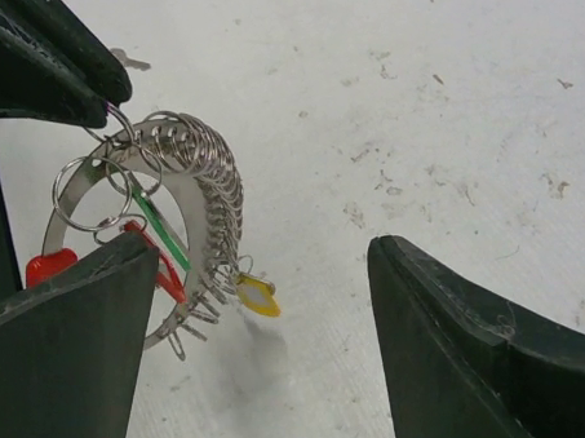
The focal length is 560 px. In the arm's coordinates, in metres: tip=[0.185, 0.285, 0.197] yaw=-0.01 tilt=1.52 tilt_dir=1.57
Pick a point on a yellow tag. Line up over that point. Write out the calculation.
Yellow tag: pixel (261, 306)
Where the gripper would land: (325, 426)
Offset right in the picture ≈ -0.034 m
Offset up in the picture ≈ 0.068 m
Picture right, in the arm's axes = (cos(yaw), sin(yaw)) = (cos(-0.01), sin(-0.01)) = (1.000, -0.010)
Picture up, in the arm's axes = (-sin(yaw), cos(yaw)) = (0.010, 1.000)
Move = offset right · picture right + offset up · picture up = -0.034 · (1.000, -0.010) + 0.068 · (0.010, 1.000) = (-0.033, 0.068) m
Target = tip + move = (0.185, 0.285) + (-0.033, 0.068) = (0.152, 0.353) m
Length of the move = √((-0.033)² + 0.068²) = 0.076 m
Lined up before moving (within 0.02 m)? 0.076 ≥ 0.02, so no
